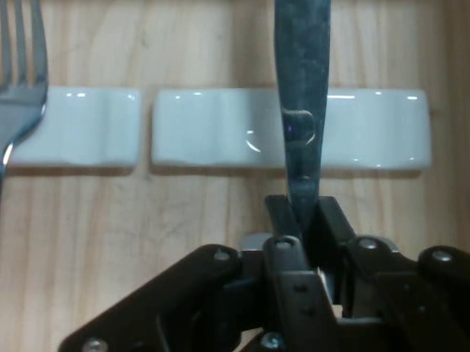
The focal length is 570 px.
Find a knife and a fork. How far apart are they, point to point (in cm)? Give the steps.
Knife: pixel (303, 40), depth ~ 17.7 cm
Fork: pixel (8, 106), depth ~ 24.2 cm
Offset in the image plane ~ 11.5 cm
Depth offset = 24.2 - 17.7 = 6.5 cm
Straight-line distance = sqrt(offset in the image plane**2 + depth offset**2) = sqrt(11.5**2 + 6.5**2) = 13.2 cm
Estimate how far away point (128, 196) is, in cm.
24.7
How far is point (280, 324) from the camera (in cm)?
10.3
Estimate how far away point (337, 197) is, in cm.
24.5
